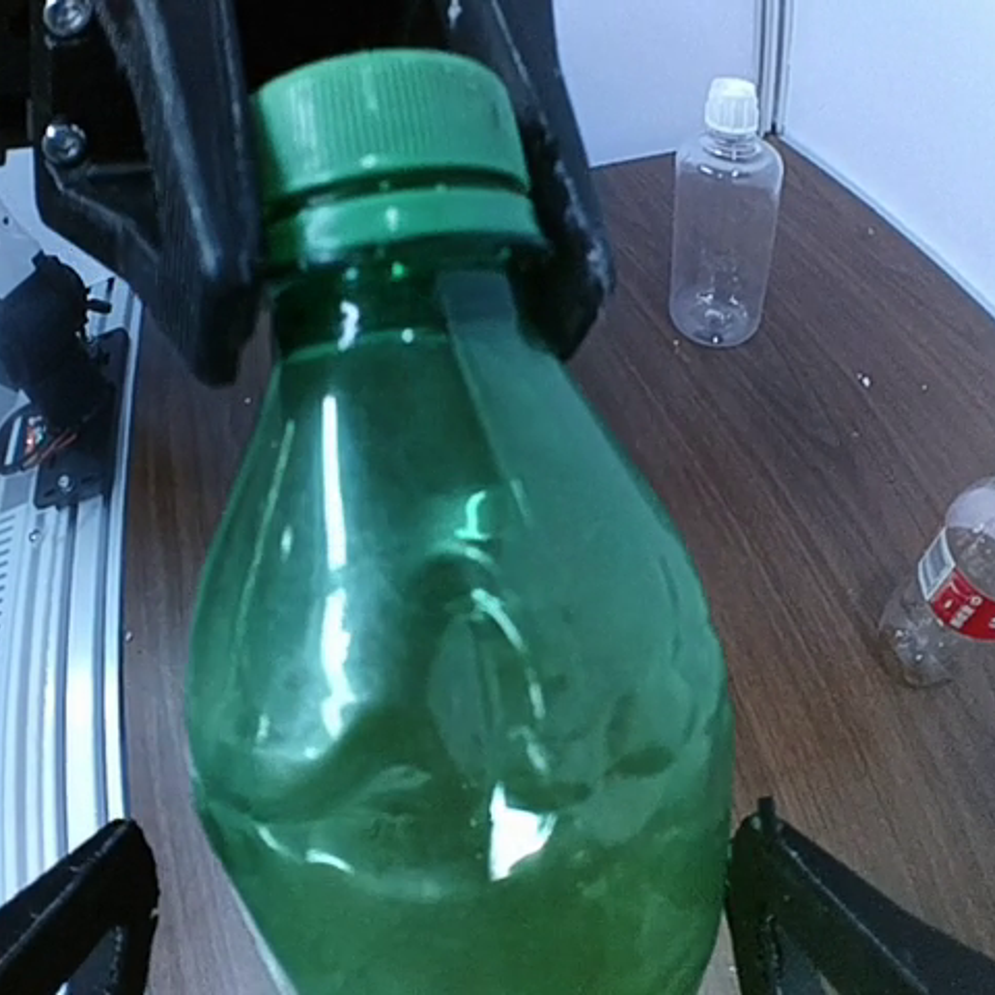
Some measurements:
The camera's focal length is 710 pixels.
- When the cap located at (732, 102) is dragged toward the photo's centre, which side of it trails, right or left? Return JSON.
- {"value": "right"}
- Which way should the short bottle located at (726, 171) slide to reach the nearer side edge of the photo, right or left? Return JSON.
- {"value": "right"}
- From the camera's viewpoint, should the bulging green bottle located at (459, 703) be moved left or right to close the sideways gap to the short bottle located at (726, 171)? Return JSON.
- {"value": "right"}
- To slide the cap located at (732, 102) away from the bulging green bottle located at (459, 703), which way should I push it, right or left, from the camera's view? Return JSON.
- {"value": "right"}
